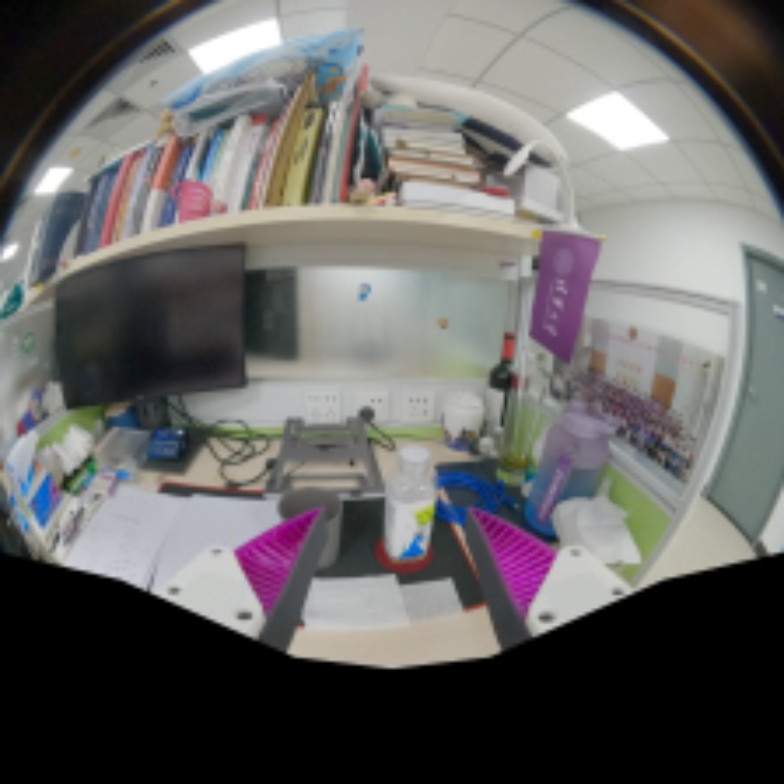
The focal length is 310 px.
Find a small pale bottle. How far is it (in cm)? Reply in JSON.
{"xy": [411, 512], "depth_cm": 35.8}
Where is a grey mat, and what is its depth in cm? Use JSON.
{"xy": [372, 603], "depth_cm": 32.1}
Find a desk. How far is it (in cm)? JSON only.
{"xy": [379, 642], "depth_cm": 26.6}
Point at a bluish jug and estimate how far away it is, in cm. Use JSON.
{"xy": [579, 449], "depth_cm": 37.9}
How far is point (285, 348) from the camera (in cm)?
69.6
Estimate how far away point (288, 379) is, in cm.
72.1
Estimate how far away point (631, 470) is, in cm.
34.6
